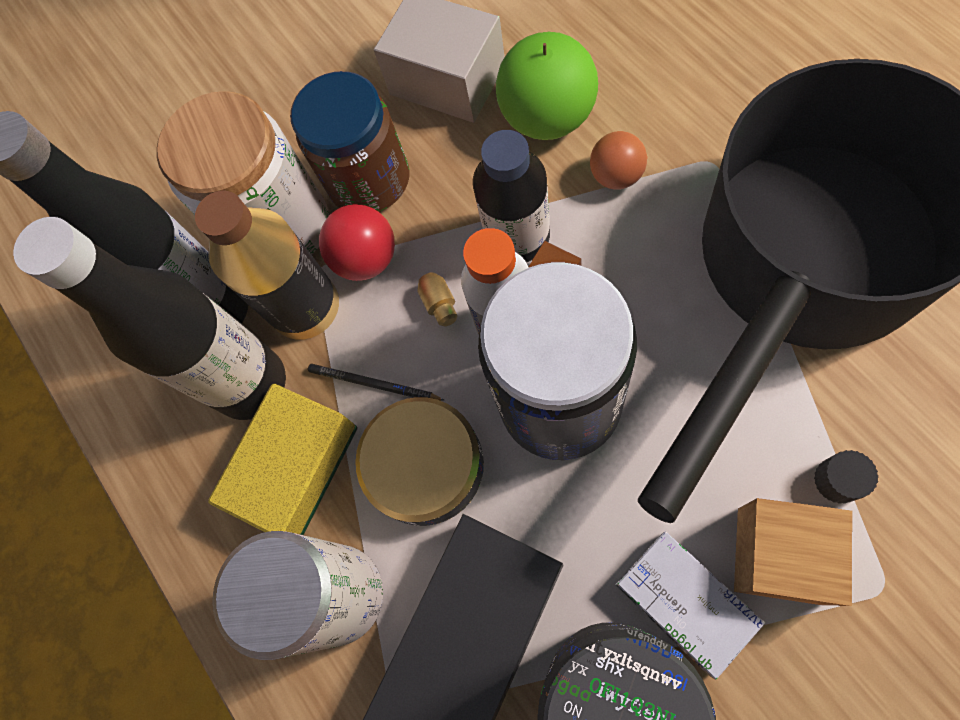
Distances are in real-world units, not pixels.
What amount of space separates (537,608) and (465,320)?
0.710 ft

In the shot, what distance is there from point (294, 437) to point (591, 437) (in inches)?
7.95

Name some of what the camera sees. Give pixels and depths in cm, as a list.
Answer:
- sponge (283, 463): 50.0 cm

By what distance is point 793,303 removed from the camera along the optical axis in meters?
0.432

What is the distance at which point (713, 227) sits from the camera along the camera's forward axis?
1.655ft

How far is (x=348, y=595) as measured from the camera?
421 mm

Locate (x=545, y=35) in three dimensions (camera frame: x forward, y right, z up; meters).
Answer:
(0.547, 0.049, 0.241)

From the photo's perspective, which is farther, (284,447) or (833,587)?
(284,447)

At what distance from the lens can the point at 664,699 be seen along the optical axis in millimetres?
336

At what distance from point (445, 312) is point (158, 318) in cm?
20.3

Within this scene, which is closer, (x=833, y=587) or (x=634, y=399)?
(x=833, y=587)

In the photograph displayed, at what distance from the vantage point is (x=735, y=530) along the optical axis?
19.22 inches

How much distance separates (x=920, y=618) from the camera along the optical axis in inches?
18.13

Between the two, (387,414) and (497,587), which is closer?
(497,587)

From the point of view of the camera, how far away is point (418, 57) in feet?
1.870

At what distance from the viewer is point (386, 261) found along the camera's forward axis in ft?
1.804

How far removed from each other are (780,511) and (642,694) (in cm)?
15.7

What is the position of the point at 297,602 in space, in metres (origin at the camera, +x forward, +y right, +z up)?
(0.388, -0.096, -0.128)
